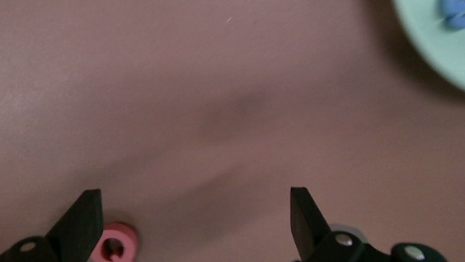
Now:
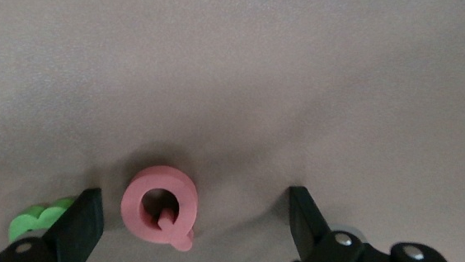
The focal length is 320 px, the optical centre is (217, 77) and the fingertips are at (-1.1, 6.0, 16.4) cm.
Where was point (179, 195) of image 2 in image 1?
[124, 242]
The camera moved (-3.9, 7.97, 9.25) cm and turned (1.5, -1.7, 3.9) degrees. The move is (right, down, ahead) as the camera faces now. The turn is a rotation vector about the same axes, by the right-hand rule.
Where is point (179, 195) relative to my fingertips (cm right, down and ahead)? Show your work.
Same point in image 1: (124, 242)
Lens distortion: small
Without the rotation = (124, 242) rotated by (-1.5, 1.7, -3.9) degrees = (145, 257)
Parallax in y = 257 - 195 = 62 px
Pixels from centre = 257 - 77 = 180 px
Depth = (focal length * move down - pixels from centre * move ahead) / parallax = (320 * 7.97 - 180 * 9.25) / 62 = (2550.4 - 1665) / 62 = 885.4 / 62 = 14.3 cm
Right of the camera = (x - centre x) * depth / focal length = (179 - 217) * 14.3 / 320 = -1.7 cm
Down from the camera = (y - centre y) * depth / focal length = (195 - 77) * 14.3 / 320 = 5.3 cm
Offset = (right, down, depth) - fingertips = (-1.7, 5.3, 14.3) - (-1.1, 6.0, 16.4) = (-0.6, -0.7, -2.1) cm
Between the fingers? yes
